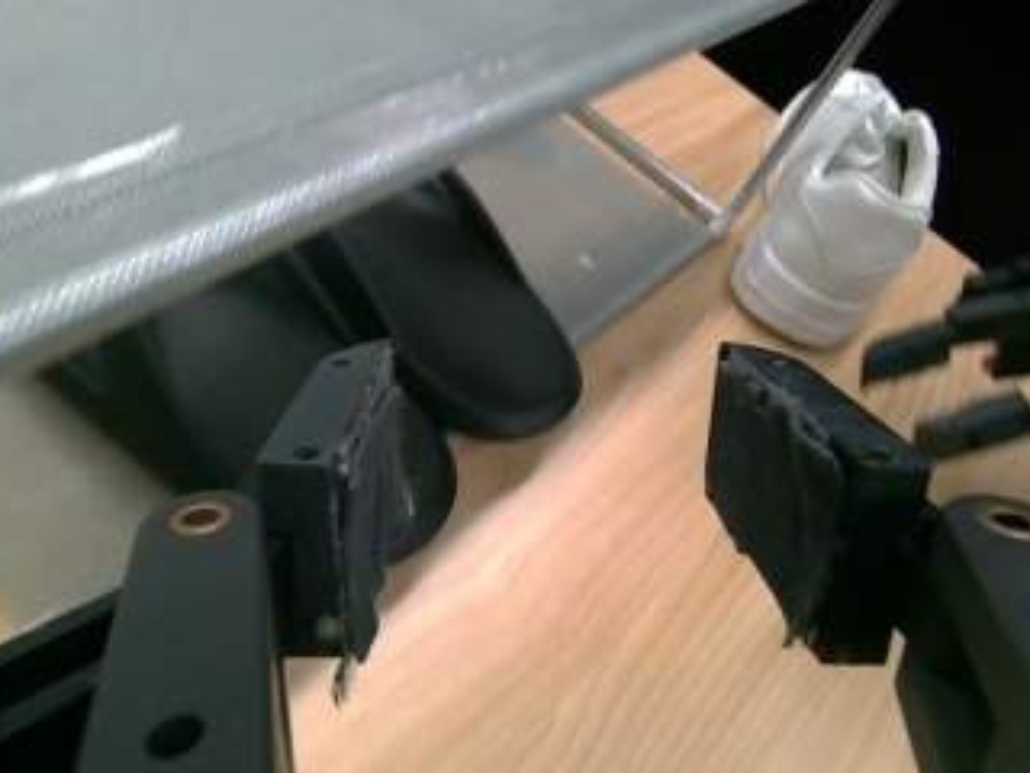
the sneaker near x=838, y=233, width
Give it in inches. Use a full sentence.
The sneaker near x=838, y=233 is roughly 3.6 in across.
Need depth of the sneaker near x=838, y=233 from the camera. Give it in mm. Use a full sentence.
The sneaker near x=838, y=233 appears at a camera distance of 373 mm.
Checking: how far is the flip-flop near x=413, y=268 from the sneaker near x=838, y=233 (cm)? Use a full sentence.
The straight-line distance between the flip-flop near x=413, y=268 and the sneaker near x=838, y=233 is 22.8 cm.
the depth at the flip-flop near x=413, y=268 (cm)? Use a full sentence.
The z-distance from the camera to the flip-flop near x=413, y=268 is 34.0 cm.
